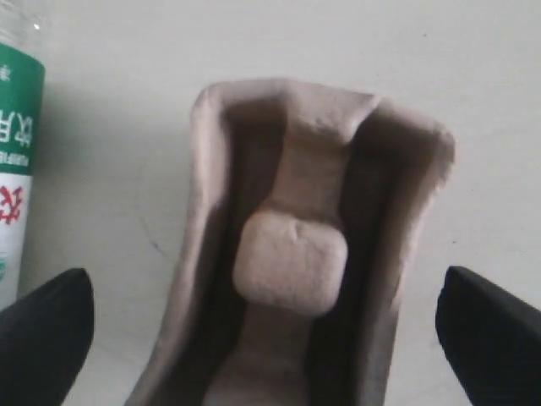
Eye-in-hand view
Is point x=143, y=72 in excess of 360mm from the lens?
No.
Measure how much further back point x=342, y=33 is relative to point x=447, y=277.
31mm.
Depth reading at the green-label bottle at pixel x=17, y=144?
127mm.
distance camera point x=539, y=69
138mm.
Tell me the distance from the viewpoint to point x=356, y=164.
113mm.
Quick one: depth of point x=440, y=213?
139mm.
